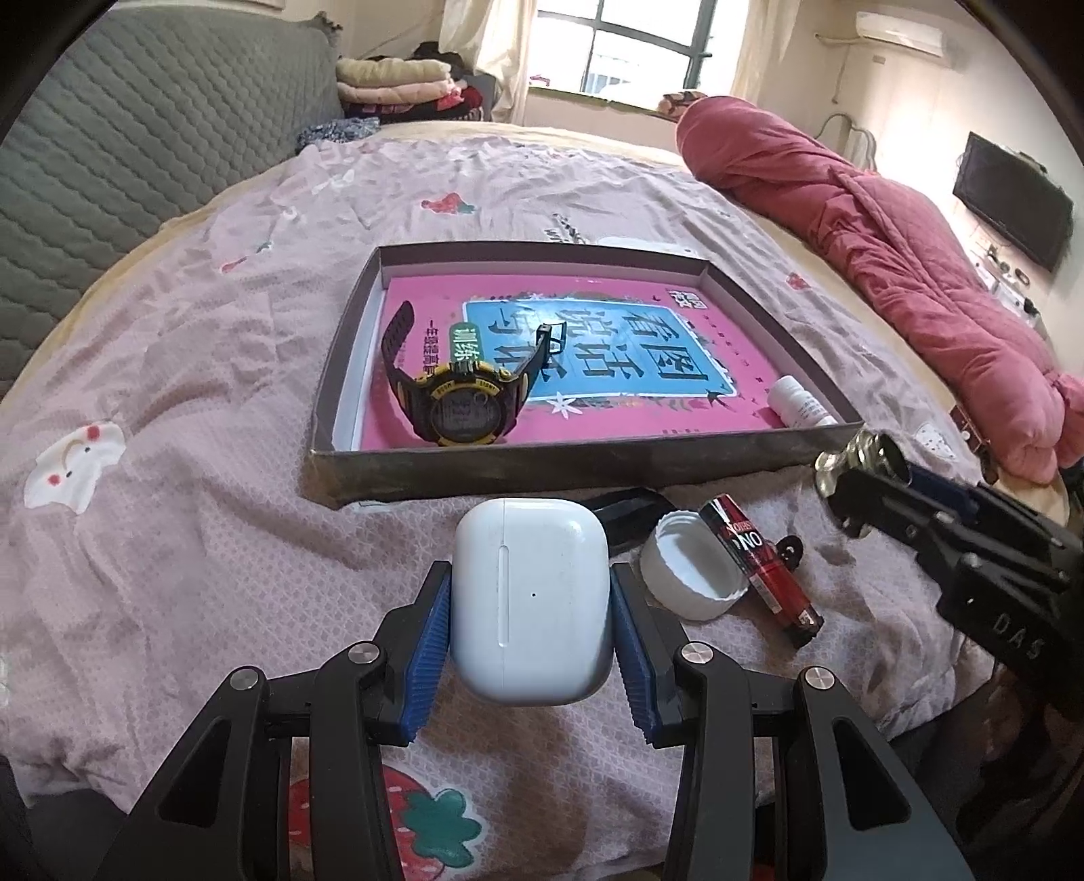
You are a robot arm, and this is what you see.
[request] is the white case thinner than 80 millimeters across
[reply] Yep.
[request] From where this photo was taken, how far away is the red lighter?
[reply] 153 millimeters.
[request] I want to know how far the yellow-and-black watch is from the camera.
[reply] 172 millimeters.
